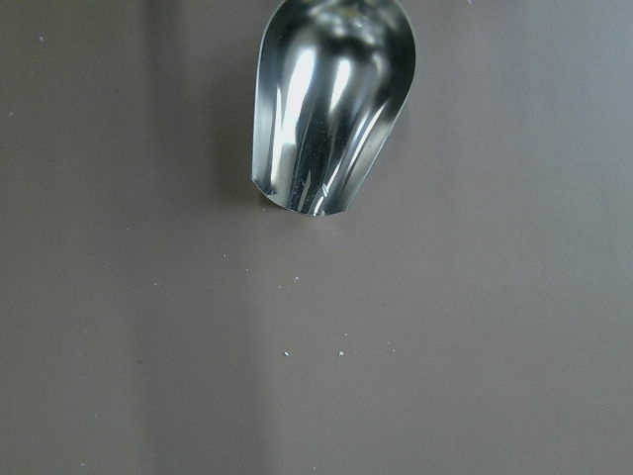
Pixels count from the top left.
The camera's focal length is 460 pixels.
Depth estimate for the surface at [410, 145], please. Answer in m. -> 0.322 meters from the camera.
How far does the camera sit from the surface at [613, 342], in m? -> Around 0.328 meters.
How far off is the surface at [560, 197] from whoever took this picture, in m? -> Estimated at 0.323 meters.
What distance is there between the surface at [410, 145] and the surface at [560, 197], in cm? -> About 11.2 centimeters.
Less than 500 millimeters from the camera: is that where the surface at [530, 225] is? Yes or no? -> yes
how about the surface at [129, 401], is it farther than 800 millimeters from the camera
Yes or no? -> no
